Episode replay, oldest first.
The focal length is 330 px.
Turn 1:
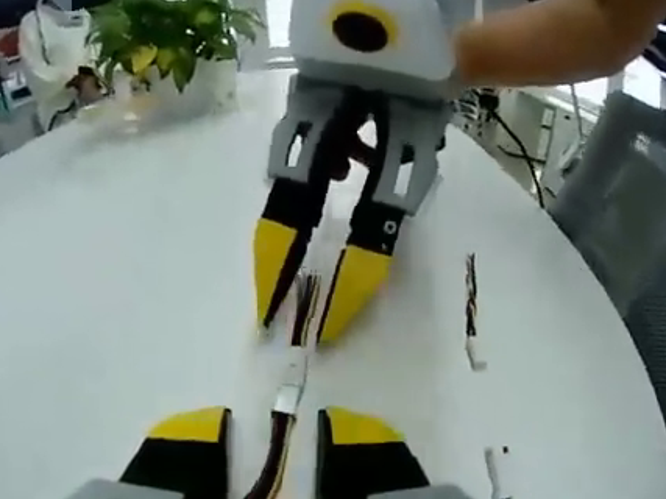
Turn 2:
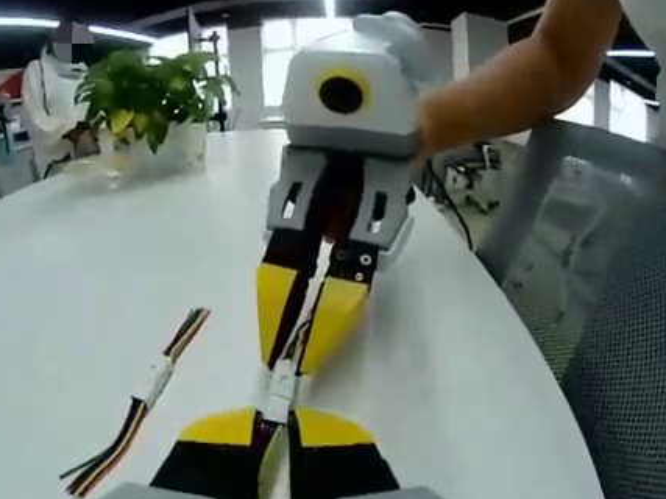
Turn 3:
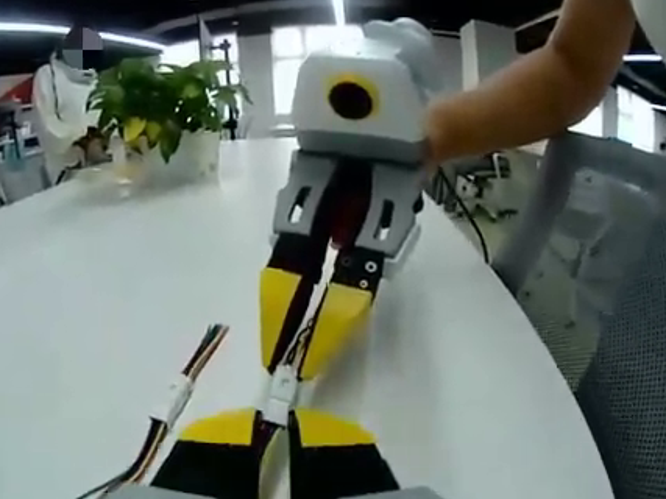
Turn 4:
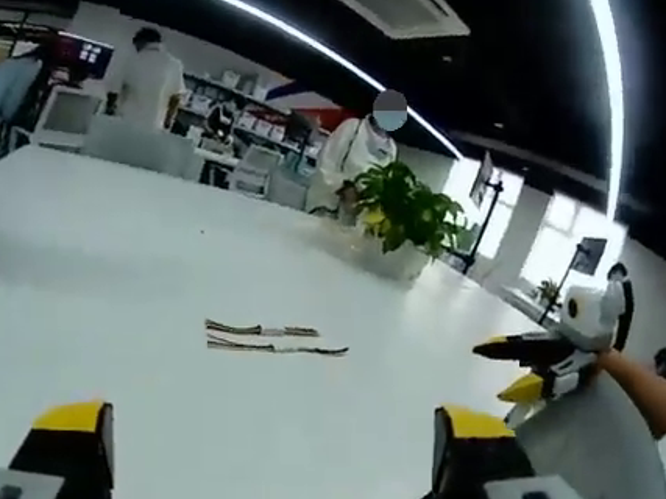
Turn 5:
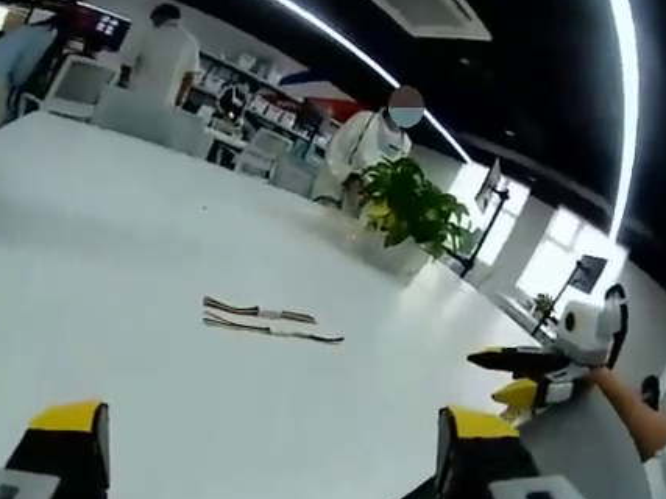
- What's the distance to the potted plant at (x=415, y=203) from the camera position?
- 90.8 cm
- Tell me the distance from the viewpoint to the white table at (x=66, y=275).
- 23.6 cm
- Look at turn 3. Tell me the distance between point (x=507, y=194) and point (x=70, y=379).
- 395.3 cm
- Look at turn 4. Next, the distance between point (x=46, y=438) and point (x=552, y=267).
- 591.6 cm
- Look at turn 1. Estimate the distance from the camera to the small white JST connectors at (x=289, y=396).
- 13.4 cm
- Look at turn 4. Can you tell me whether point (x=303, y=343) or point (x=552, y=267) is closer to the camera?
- point (x=303, y=343)
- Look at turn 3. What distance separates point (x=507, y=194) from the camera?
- 336.4 cm
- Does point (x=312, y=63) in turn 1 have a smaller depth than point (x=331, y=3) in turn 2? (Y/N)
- Y
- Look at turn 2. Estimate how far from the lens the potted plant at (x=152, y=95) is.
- 56.0 cm
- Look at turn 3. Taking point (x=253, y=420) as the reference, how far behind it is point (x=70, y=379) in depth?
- 5.7 cm
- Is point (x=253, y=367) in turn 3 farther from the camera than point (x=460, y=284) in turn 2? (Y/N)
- N
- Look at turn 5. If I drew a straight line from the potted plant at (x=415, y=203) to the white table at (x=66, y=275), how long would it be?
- 84.3 cm
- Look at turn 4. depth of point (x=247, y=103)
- 526.8 cm
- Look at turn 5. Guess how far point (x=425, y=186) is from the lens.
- 93.5 cm
